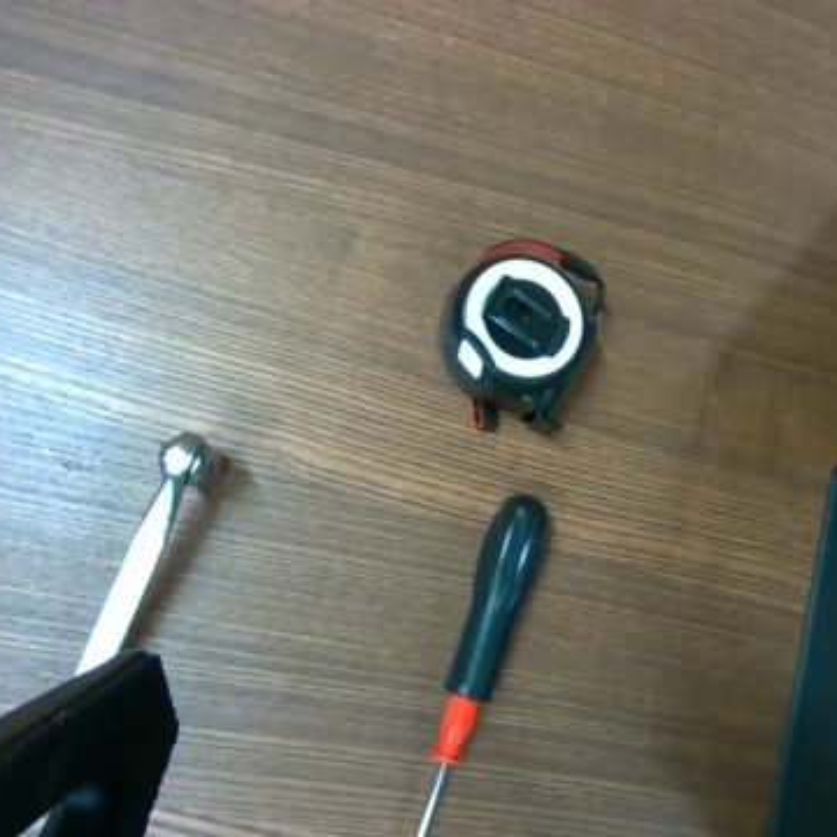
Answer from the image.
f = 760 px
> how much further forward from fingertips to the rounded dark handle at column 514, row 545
About 15.9 centimeters
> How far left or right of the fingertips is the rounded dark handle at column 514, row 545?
Left: 0.6 centimeters
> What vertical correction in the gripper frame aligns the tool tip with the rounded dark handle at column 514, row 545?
Down: 9.1 centimeters
